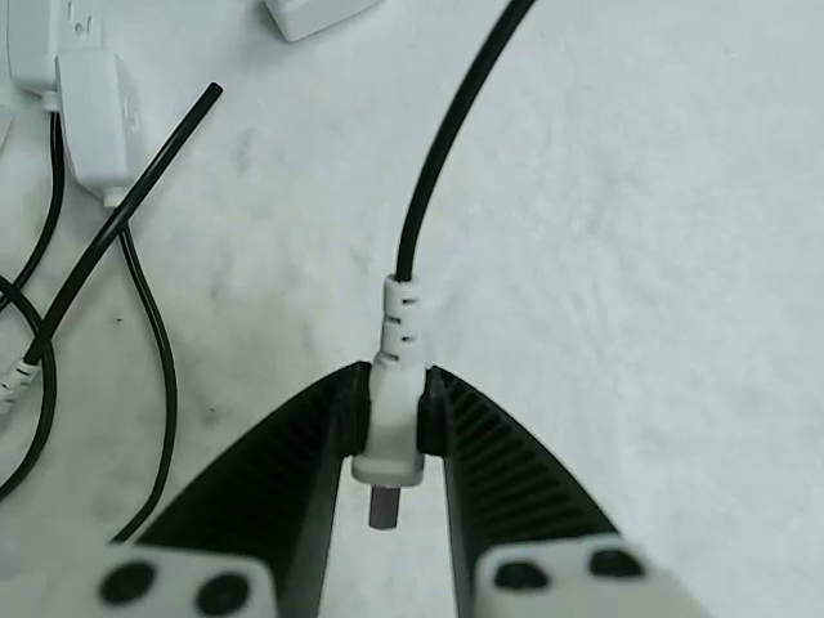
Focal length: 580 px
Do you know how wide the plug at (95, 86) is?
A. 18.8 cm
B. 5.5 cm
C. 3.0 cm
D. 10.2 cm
C
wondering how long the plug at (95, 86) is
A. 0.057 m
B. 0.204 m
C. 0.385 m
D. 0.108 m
A
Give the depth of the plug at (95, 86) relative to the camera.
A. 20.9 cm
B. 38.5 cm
A
